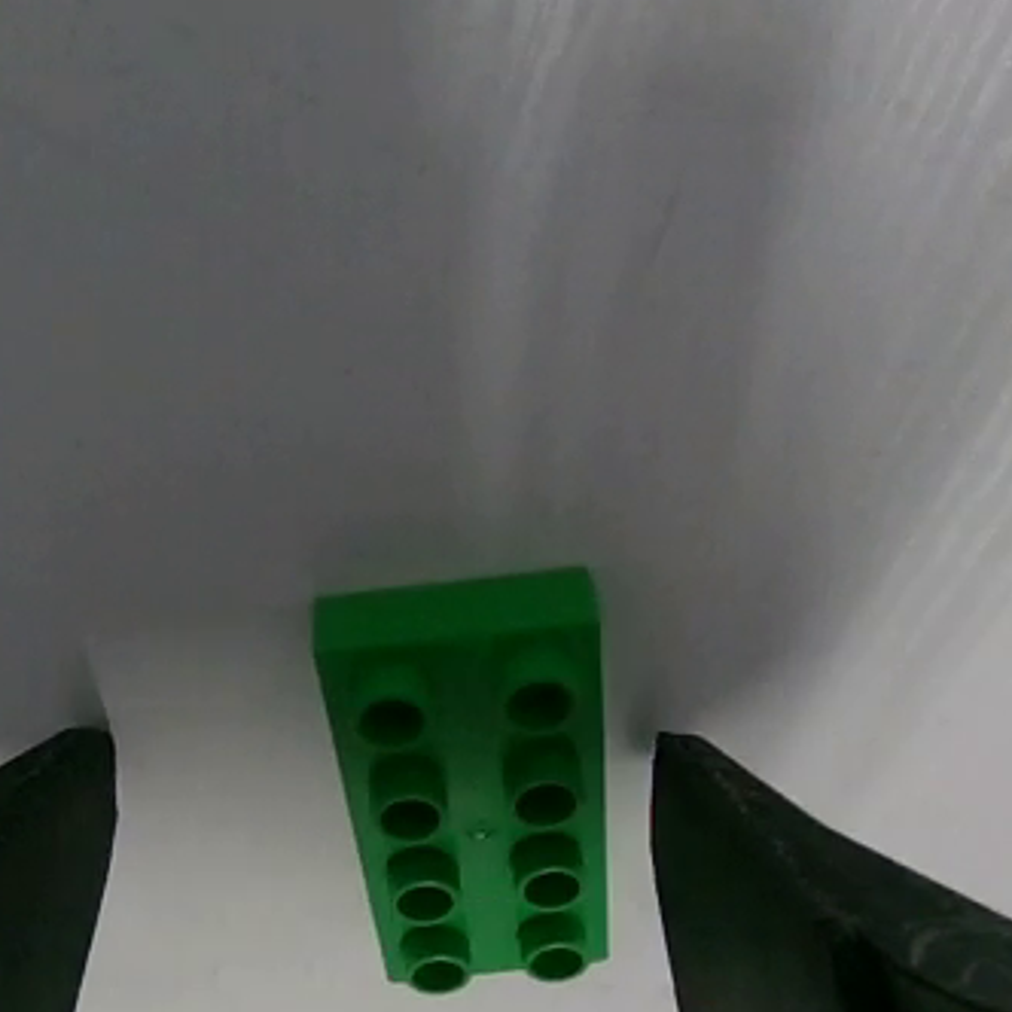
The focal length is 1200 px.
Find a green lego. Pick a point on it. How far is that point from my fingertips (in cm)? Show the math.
Where the fingertips would meet: pixel (376, 756), depth ≈ 14.9 cm
Green lego: pixel (464, 687), depth ≈ 13.5 cm
Forward = object depth - fingertip depth = 13.5 - 14.9 = -1.4 cm
Right of the fingertips ≈ 1.0 cm
Down from the fingertips ≈ -0.9 cm
Total distance = √(forward² + right² + down²) = √((-1.4)² + 1.0² + (-0.9)²) = 1.9 cm
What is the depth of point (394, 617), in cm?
13.4
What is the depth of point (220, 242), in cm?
11.0
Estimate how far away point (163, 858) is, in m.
0.164
